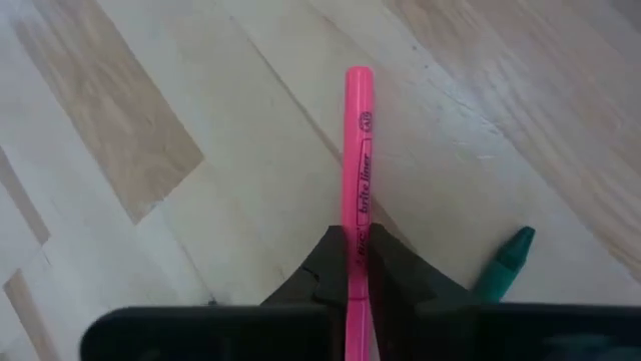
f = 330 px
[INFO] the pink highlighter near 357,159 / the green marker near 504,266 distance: 5.1 cm
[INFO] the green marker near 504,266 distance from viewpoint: 9.2 cm
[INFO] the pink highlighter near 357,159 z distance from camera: 9.6 cm
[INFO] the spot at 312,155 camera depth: 10.7 cm
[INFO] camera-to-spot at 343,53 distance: 10.4 cm
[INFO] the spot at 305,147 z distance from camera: 10.7 cm
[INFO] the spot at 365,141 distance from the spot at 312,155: 1.9 cm
